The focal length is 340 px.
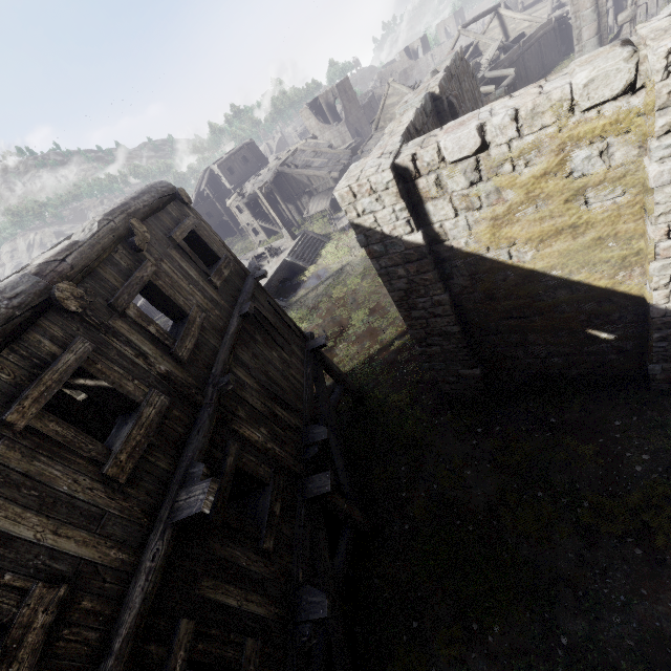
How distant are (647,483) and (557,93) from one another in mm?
6813

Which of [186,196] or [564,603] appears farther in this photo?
[186,196]

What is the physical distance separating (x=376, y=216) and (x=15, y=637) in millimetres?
7165

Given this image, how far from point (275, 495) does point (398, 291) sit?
16.7ft

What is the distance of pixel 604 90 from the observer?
4.44 m

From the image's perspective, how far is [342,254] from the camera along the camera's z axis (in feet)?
79.3

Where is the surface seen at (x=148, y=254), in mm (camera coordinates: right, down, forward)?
(-3390, -1472, 6078)

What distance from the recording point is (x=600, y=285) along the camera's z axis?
6363 millimetres

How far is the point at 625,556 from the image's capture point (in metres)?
5.89

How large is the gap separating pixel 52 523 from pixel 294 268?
24025 millimetres

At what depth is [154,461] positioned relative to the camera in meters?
4.50

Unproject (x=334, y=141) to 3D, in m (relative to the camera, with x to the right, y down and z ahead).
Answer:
(-0.08, -28.33, 48.88)

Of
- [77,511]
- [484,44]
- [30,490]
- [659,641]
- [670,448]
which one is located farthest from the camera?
[484,44]

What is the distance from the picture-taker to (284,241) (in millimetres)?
29047

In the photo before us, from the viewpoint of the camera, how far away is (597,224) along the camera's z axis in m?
5.62

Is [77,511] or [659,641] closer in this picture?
[77,511]

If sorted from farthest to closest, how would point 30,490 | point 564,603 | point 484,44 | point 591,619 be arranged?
1. point 484,44
2. point 564,603
3. point 591,619
4. point 30,490

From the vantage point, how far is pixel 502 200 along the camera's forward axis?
19.4ft

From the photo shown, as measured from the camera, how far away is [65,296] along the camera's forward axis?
4340 millimetres

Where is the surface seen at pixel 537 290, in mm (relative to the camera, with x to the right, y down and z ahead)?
(4162, -919, 6918)

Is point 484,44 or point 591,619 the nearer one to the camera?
point 591,619

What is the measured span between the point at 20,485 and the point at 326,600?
438 cm

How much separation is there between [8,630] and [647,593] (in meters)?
8.28
